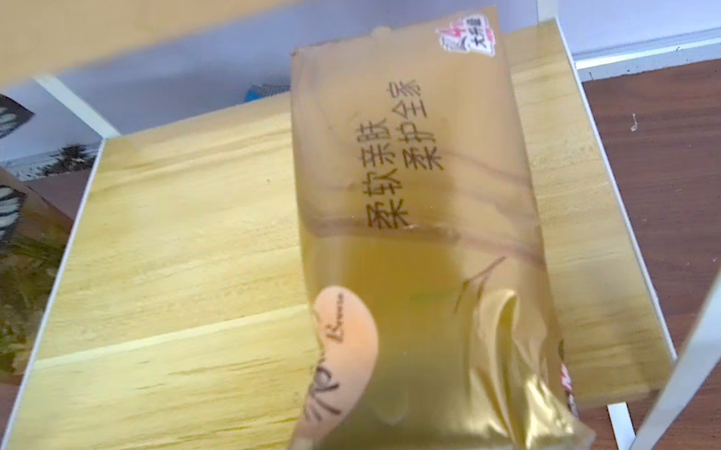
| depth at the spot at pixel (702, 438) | 276 millimeters |
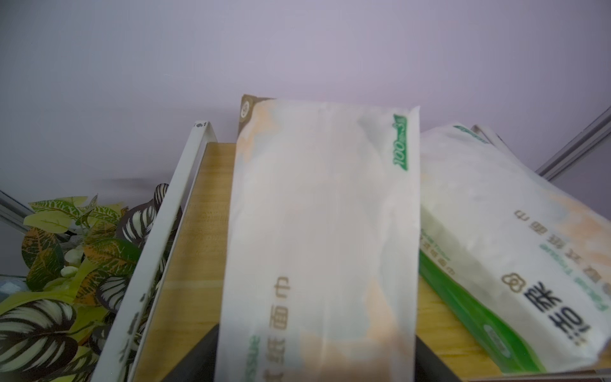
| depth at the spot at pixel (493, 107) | 394 millimeters |
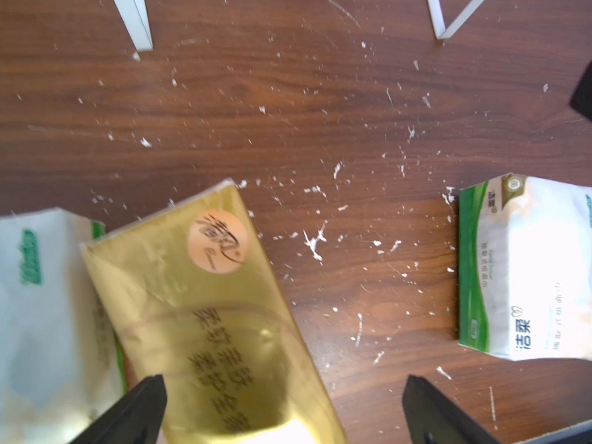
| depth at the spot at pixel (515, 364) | 256 millimeters |
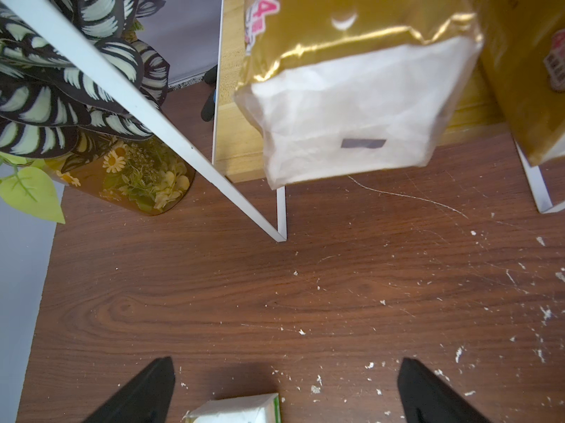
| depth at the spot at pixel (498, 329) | 228 millimeters |
